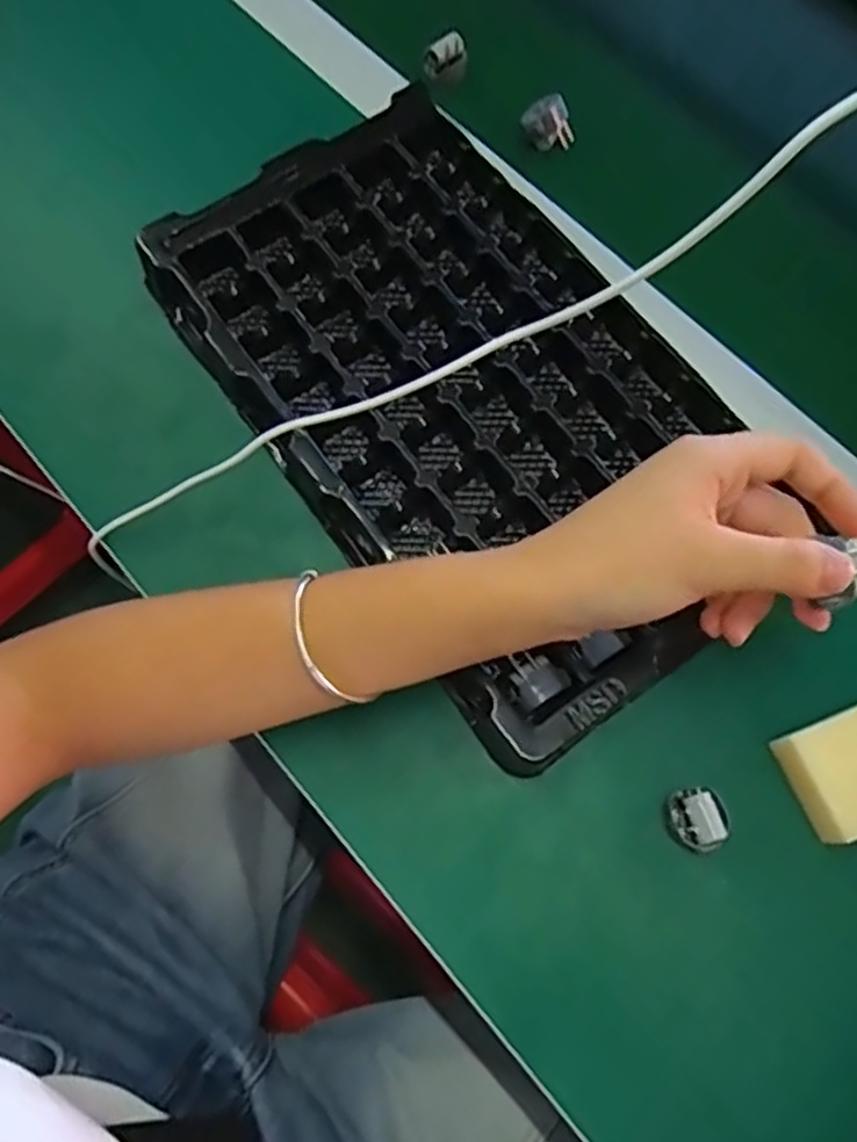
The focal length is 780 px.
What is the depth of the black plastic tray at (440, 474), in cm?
42.1
